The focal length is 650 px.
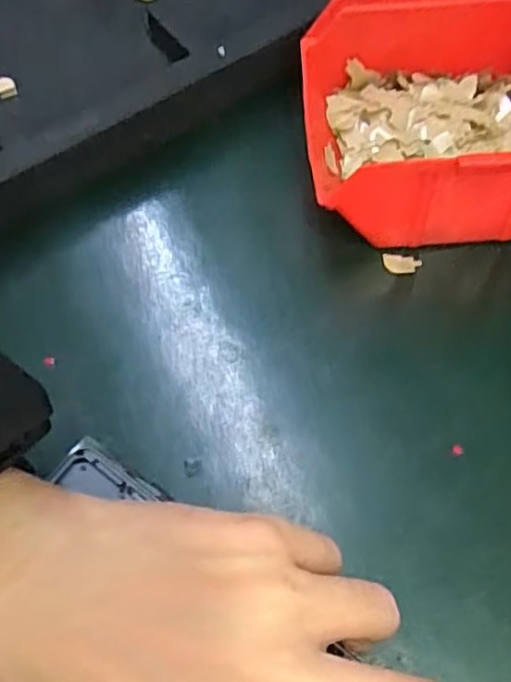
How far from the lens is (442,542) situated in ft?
0.89

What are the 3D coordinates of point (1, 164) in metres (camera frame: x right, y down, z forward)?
(-0.132, -0.091, 0.354)

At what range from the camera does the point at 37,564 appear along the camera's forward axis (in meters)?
0.18

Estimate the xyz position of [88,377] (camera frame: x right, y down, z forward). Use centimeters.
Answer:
(-8.1, 1.8, 32.1)

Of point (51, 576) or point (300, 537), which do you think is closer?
point (51, 576)

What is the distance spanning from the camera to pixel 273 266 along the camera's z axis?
0.35 metres

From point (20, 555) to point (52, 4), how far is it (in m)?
0.41

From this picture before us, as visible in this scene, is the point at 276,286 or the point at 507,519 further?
the point at 276,286

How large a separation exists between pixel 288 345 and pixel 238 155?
0.12 m

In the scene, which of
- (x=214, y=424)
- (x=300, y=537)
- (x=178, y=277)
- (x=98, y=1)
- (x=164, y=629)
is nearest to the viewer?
(x=164, y=629)

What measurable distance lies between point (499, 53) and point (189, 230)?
0.643 ft

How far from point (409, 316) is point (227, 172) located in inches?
5.28

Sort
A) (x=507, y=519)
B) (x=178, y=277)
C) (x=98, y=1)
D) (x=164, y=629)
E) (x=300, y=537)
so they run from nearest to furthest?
(x=164, y=629)
(x=300, y=537)
(x=507, y=519)
(x=178, y=277)
(x=98, y=1)

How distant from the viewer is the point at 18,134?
0.36 m

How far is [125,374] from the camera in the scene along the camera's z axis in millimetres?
319

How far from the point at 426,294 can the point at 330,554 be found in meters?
0.16

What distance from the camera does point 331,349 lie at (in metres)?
0.32

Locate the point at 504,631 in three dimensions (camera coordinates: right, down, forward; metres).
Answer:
(0.101, 0.117, 0.253)

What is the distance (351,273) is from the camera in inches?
13.50

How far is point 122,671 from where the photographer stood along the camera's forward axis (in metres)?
0.17

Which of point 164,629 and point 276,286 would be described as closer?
point 164,629

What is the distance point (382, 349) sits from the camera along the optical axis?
32.1cm

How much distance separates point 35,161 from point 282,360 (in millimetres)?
166
